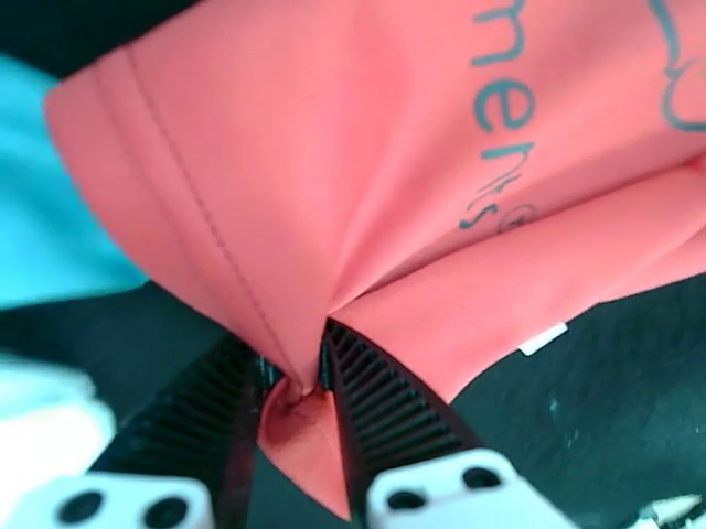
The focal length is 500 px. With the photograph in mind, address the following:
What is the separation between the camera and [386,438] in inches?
3.54

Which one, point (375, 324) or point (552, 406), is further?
point (552, 406)

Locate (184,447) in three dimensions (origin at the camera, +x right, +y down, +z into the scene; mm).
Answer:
(-29, 31, 86)

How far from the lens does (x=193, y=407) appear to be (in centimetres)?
9.5

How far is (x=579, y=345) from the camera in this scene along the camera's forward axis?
0.220m

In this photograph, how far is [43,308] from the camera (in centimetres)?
15.9

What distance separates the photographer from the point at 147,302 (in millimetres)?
162

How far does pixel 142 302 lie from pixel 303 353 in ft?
0.210

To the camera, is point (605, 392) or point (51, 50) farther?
point (605, 392)

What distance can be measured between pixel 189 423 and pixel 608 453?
0.769 feet

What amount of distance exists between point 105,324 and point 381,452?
0.383 feet

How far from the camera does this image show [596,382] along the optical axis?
0.231 meters

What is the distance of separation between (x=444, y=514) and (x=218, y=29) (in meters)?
0.107

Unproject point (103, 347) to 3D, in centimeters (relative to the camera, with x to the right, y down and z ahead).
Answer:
(-8.4, 2.6, 16.8)

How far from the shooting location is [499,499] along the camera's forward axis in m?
0.073

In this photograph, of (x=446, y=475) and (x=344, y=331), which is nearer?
(x=446, y=475)

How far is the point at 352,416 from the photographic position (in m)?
0.096
